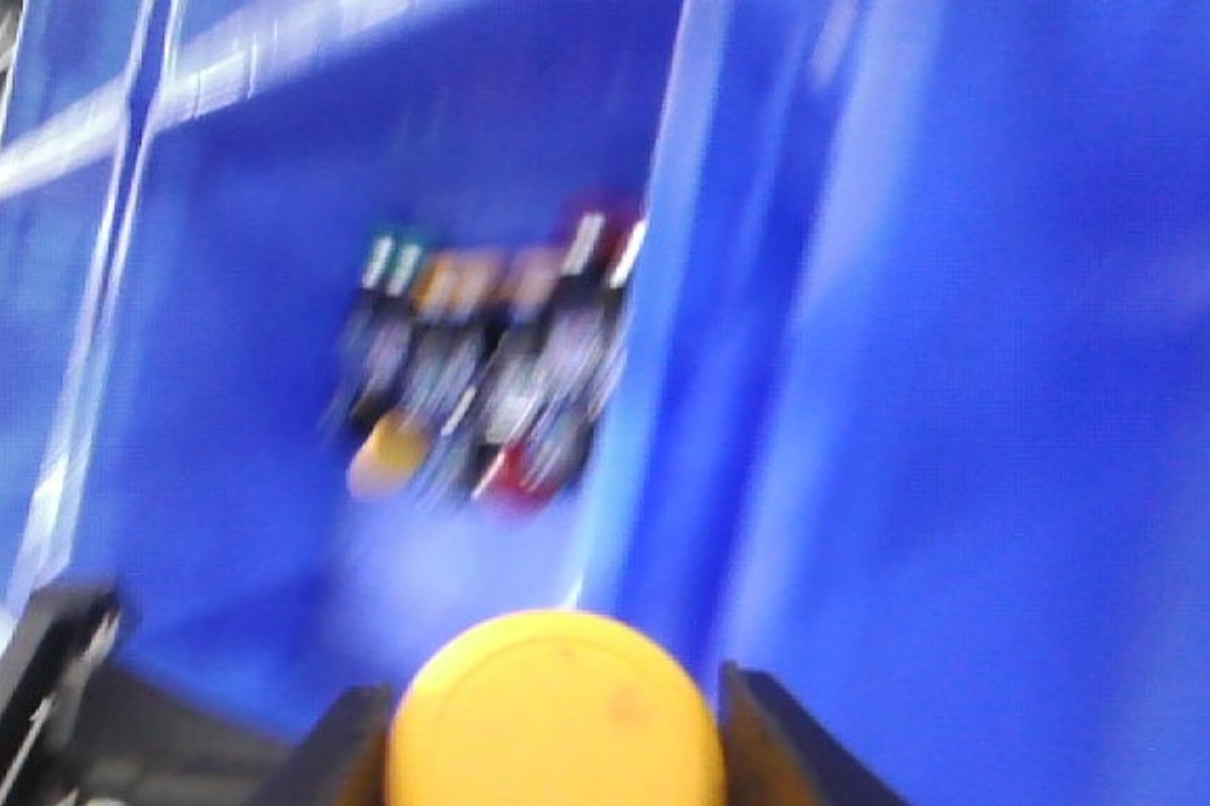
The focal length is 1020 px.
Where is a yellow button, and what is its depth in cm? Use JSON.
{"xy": [555, 769], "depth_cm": 9.8}
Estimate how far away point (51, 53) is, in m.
0.787
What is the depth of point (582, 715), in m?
0.101
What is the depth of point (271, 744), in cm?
22.0
